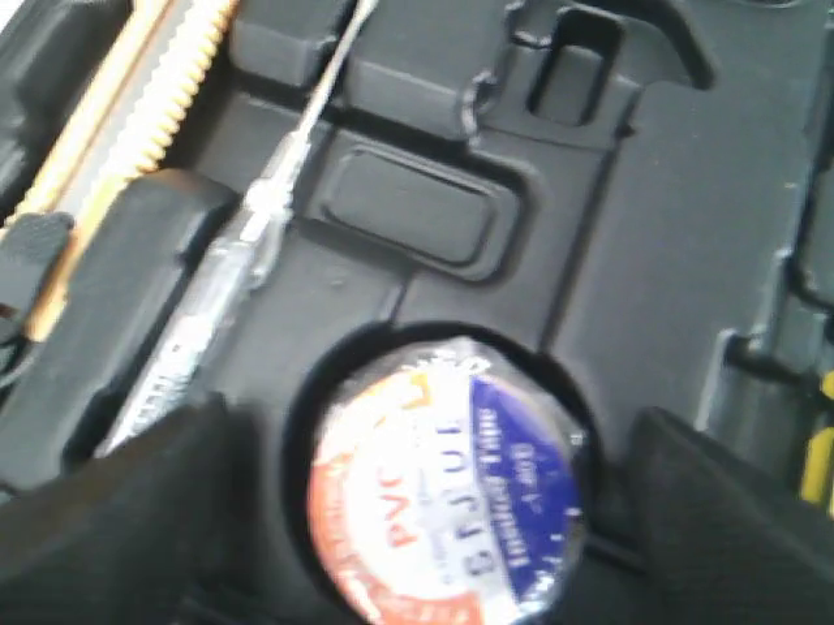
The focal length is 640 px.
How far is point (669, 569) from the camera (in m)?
0.101
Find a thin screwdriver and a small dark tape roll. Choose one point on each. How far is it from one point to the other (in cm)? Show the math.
Thin screwdriver: at (249, 248), depth ~ 14.0 cm
Small dark tape roll: at (448, 475), depth ~ 11.2 cm
Offset across the image ~ 5.9 cm
Depth offset = 14.0 - 11.2 = 2.8 cm
Distance = sqrt(offset across the image**2 + depth offset**2) = sqrt(5.9**2 + 2.8**2) = 6.5 cm
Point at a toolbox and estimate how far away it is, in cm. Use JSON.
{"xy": [679, 195], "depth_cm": 14.3}
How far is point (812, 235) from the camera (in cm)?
14.5
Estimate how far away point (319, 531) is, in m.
0.113
